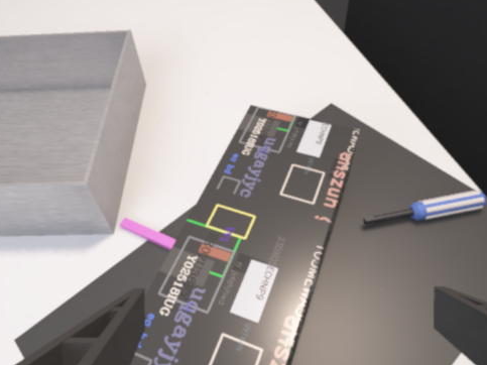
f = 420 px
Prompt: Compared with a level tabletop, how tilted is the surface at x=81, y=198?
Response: 90°

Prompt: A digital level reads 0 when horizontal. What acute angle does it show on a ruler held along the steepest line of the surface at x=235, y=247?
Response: 0°

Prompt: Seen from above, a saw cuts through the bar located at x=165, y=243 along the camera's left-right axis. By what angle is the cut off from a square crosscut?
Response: 60°

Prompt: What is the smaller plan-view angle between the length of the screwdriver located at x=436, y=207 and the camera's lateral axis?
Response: 11°

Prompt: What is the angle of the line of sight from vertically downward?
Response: 37°

